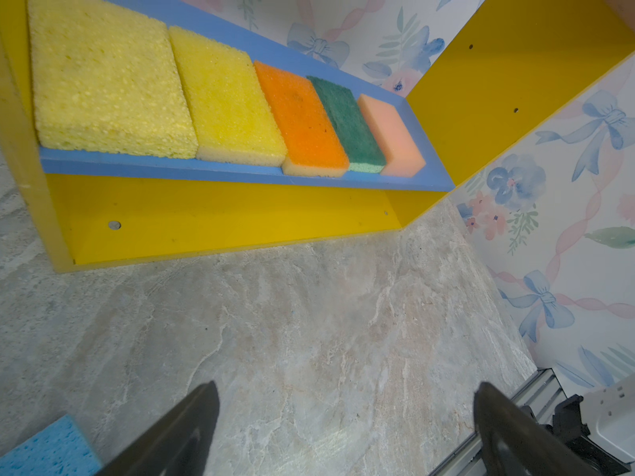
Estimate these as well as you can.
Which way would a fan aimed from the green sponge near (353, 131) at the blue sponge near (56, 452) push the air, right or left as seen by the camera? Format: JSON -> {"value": "left"}
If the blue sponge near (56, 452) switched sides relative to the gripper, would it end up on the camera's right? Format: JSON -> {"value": "yes"}
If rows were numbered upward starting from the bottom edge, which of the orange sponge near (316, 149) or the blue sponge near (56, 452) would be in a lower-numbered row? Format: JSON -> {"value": "the blue sponge"}
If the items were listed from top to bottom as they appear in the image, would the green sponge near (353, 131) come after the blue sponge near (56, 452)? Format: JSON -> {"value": "no"}
